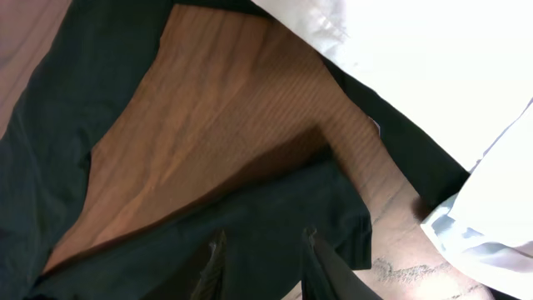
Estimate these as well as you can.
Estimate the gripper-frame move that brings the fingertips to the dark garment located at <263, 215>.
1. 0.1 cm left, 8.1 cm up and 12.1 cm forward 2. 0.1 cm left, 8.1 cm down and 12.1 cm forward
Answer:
2
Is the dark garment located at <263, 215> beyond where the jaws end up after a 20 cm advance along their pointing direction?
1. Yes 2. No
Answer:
2
